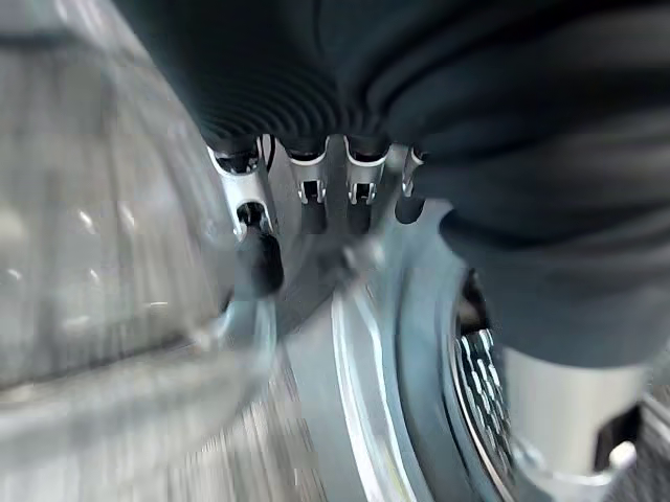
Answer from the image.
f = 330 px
In this photo, does point 272,94 lie less than 10 cm from the point the shot was taken from?
[a] No
[b] Yes
[b]
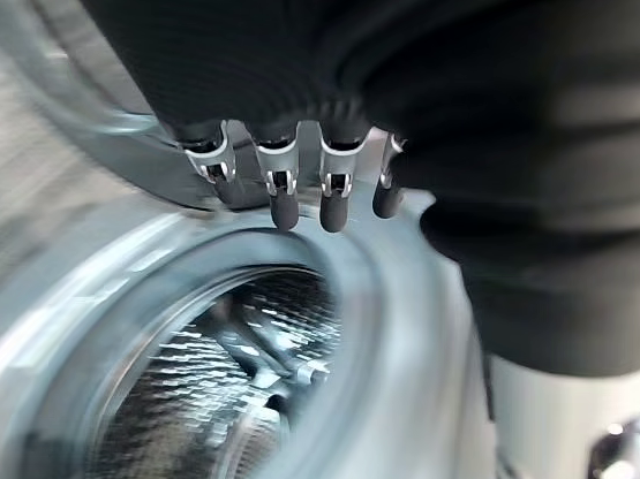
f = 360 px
In this photo, does point 339,94 lie less than 20 cm from the point the shot was taken from?
[a] Yes
[b] No
[a]
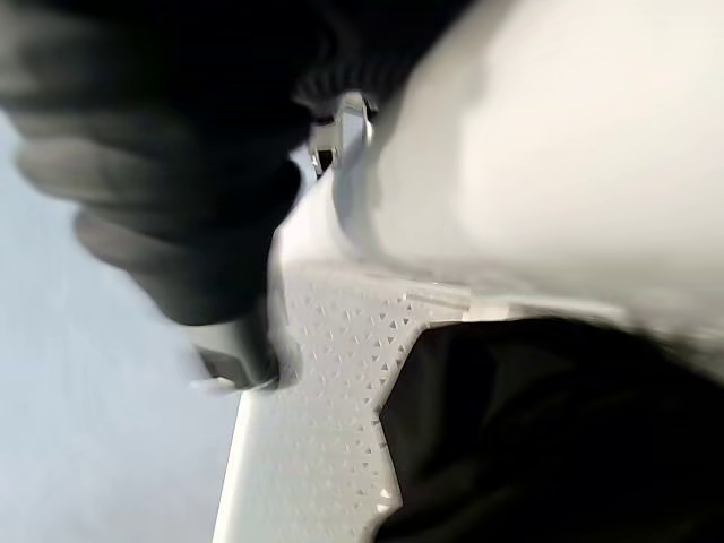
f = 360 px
In this photo, does point 216,268 lie less than 10 cm from the point the shot was taken from?
[a] Yes
[b] No
[a]
